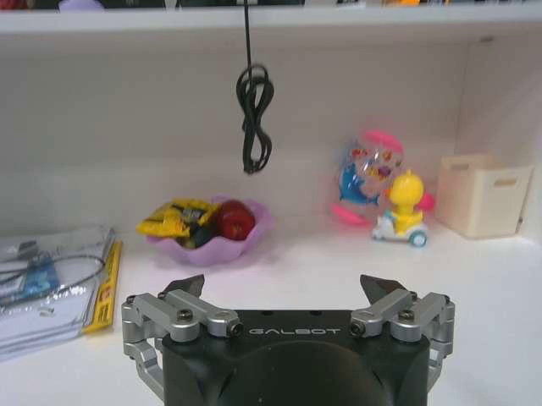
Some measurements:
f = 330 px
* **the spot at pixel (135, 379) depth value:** 12.5 in
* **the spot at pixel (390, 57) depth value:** 24.6 in
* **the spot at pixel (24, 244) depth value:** 21.3 in
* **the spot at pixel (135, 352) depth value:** 6.6 in
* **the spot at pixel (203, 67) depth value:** 22.9 in
